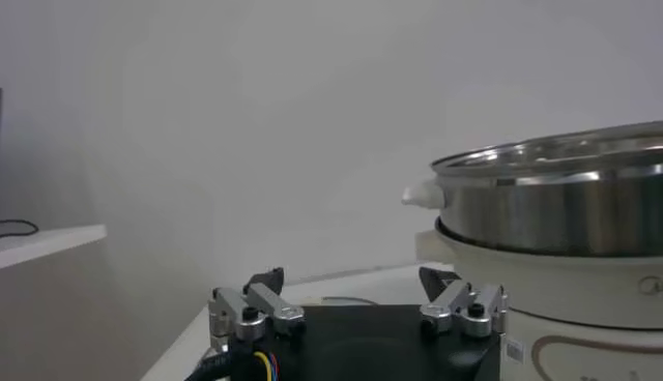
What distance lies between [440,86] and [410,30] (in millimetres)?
118

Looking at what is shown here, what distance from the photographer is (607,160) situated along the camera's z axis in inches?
9.05

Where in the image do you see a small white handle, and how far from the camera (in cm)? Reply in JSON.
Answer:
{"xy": [423, 194], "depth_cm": 36.1}

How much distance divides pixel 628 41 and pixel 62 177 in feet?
3.679

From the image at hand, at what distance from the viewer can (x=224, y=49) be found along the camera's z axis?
2.102ft

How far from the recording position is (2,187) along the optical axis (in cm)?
67.3

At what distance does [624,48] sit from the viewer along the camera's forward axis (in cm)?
63.8

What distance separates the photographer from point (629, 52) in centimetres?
63.9

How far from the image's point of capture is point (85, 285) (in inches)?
27.85

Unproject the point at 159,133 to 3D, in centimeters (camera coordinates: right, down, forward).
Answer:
(-33.7, -12.3, 66.3)

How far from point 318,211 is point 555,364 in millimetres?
482

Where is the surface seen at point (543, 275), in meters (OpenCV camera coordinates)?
(0.164, 0.062, 0.262)

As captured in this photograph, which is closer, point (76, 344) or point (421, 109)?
point (421, 109)

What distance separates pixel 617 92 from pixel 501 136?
0.763 ft

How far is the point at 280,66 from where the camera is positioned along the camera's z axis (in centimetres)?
64.6

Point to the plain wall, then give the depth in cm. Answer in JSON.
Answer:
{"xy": [259, 114], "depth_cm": 66.0}

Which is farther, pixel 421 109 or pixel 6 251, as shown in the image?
pixel 421 109

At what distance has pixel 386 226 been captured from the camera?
2.285ft

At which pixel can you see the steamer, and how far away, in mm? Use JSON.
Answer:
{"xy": [554, 197], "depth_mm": 249}
